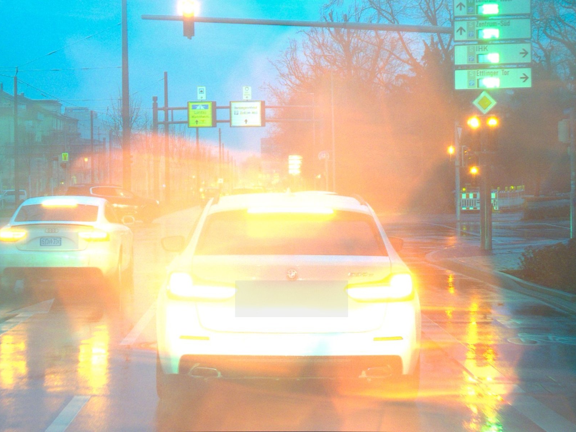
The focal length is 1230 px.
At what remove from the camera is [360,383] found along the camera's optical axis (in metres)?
7.57

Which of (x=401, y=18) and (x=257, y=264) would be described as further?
(x=401, y=18)

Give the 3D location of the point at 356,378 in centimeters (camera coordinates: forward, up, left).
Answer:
(758, -99, -42)

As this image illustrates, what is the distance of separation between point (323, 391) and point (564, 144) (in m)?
21.9

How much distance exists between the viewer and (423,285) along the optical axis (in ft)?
24.9

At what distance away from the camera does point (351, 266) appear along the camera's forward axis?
7638 millimetres

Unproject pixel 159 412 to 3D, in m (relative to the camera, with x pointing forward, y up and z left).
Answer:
(7.50, -1.19, 0.78)

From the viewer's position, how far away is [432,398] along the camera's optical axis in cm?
755

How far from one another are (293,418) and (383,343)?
71cm

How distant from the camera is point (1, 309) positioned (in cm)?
1723

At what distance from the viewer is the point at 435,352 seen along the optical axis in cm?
765

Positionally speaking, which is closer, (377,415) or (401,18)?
(377,415)

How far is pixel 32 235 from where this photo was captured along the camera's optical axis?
1740 centimetres

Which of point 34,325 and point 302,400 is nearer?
point 302,400

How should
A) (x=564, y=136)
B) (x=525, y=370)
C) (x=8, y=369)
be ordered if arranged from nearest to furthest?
(x=525, y=370) → (x=8, y=369) → (x=564, y=136)

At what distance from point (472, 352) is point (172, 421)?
188 centimetres

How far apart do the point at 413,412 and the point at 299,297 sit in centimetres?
98

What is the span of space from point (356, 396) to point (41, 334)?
10.5m

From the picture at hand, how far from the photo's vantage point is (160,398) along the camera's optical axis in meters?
7.50

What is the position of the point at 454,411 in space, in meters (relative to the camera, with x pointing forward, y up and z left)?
(7.51, -1.18, -1.01)

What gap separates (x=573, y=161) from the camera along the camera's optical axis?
28.5m

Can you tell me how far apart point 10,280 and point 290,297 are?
10466 millimetres

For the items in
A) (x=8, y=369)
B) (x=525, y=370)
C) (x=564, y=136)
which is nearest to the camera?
(x=525, y=370)
